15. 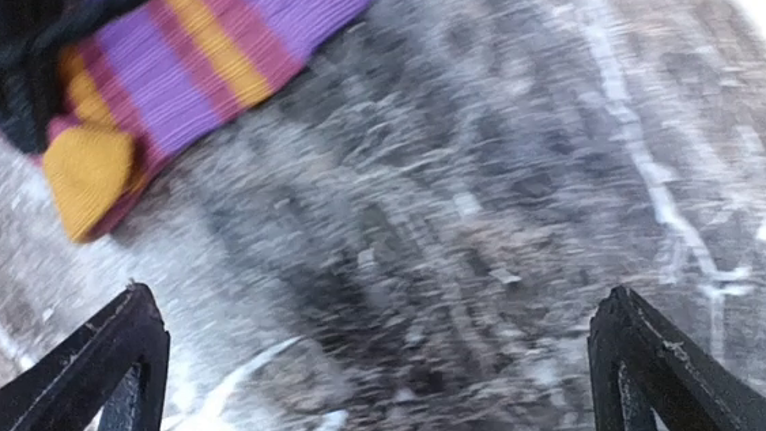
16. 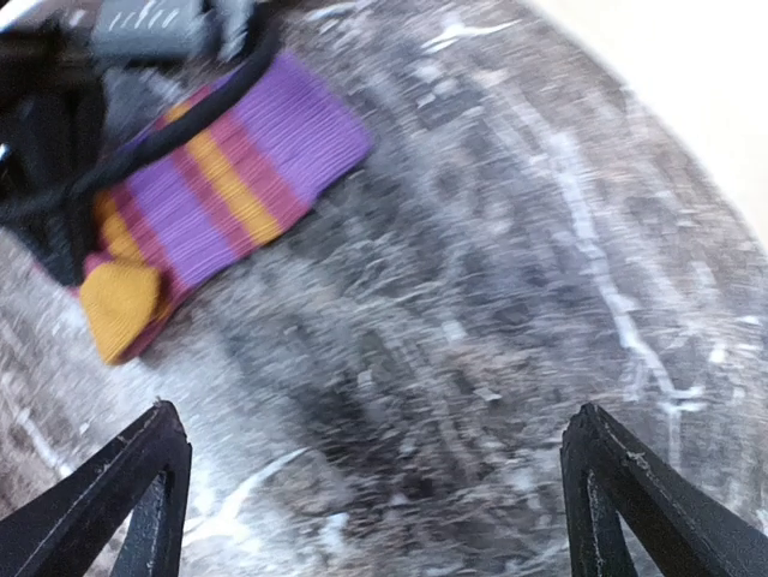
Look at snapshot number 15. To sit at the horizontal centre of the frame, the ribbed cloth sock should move right.
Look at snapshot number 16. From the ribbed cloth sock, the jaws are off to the right as seen in the photo.
